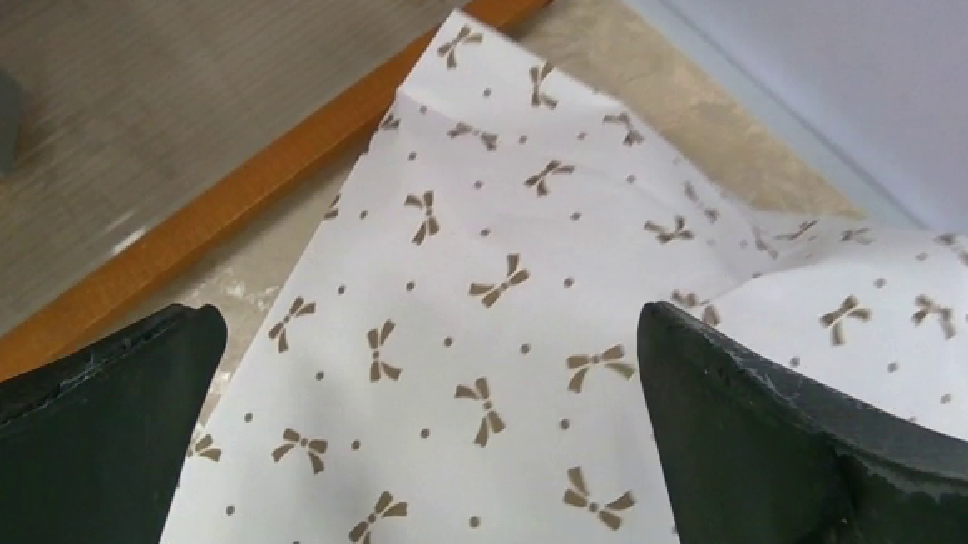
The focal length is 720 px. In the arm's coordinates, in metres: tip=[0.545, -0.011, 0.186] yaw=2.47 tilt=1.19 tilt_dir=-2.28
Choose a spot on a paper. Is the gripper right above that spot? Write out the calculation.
Paper: at (424, 459)
Going straight down, the gripper lands at: (408, 358)
Gap right in the picture: about 0.005 m
Gap up in the picture: about -0.028 m
Picture right, in the arm's axes = (cos(yaw), sin(yaw)) = (cos(2.47), sin(2.47)) = (-0.783, 0.622)
Picture up, in the arm's axes = (-sin(yaw), cos(yaw)) = (-0.622, -0.783)
Move = gap right * picture right + gap up * picture up = 0.005 * (-0.783, 0.622) + (-0.028) * (-0.622, -0.783) = (0.014, 0.025) m
Goal = tip + move = (0.545, -0.011) + (0.014, 0.025) = (0.559, 0.014) m
Length of the move = sqrt(0.014^2 + 0.025^2) = 0.029 m
Lined up (within 0.02 m)? 0.029 >= 0.02, so no
